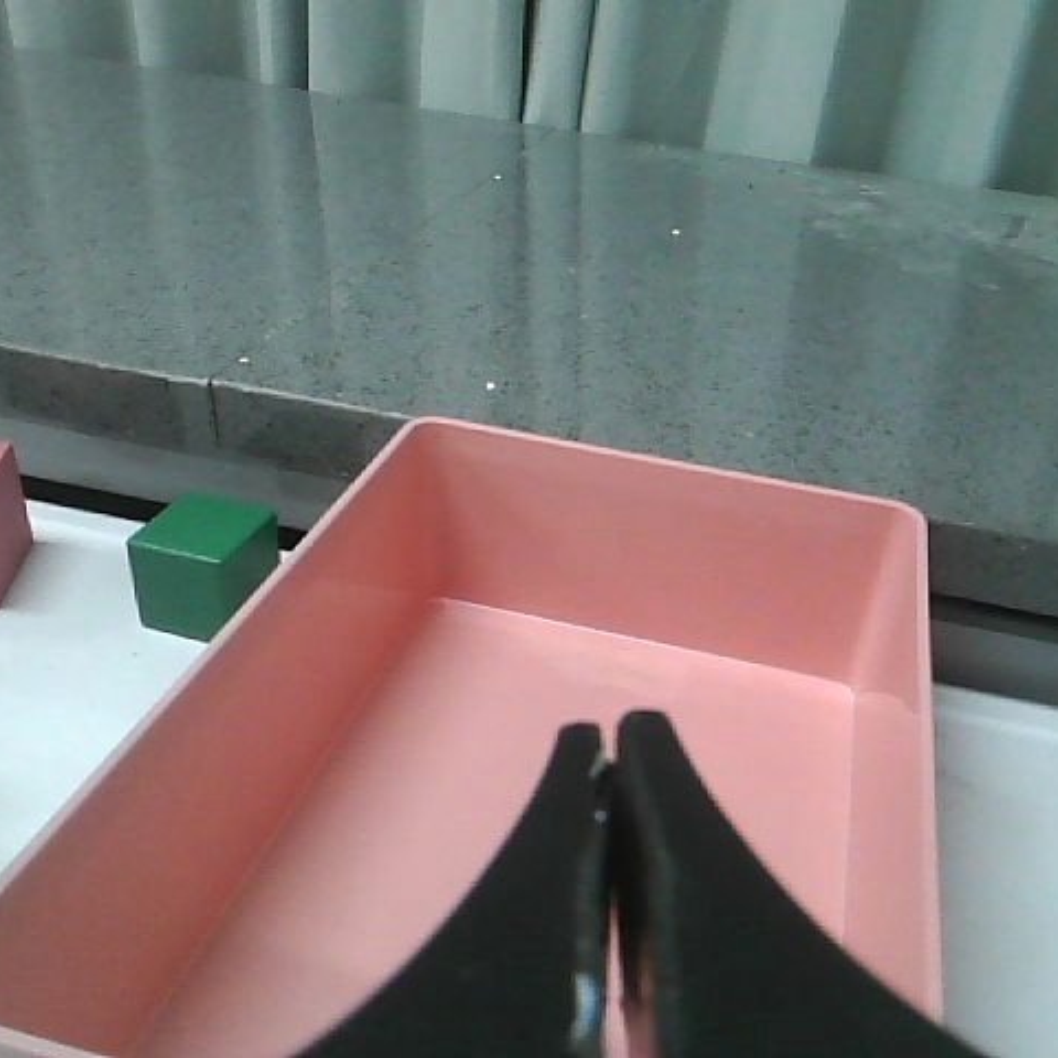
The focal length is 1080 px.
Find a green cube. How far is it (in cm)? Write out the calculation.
Location: (199, 560)
Edge pixels: (184, 636), (214, 496)
Size in the image = √((214 − 184)² + (636 − 496)²) = 143 px
Physical size ≈ 6.8 cm
Distance from the camera = focal length × physical size ÷ size in the image = 1080 × 6.8 ÷ 143 = 51.4 cm
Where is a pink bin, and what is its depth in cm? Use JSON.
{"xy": [503, 585], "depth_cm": 54.2}
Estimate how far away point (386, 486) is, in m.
0.47
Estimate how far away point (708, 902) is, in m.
0.08
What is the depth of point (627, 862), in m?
0.09
